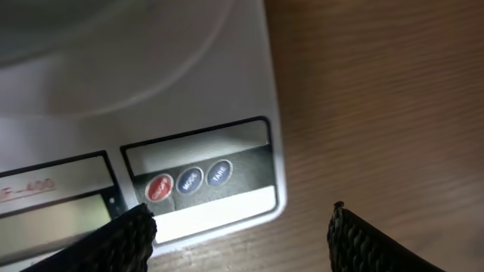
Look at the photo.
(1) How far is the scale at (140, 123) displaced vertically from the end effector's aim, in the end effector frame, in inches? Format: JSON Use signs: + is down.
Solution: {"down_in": -1.3}
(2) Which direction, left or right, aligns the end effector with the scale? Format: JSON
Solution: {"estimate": "left"}
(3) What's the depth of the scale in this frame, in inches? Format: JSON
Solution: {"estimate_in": 4.0}
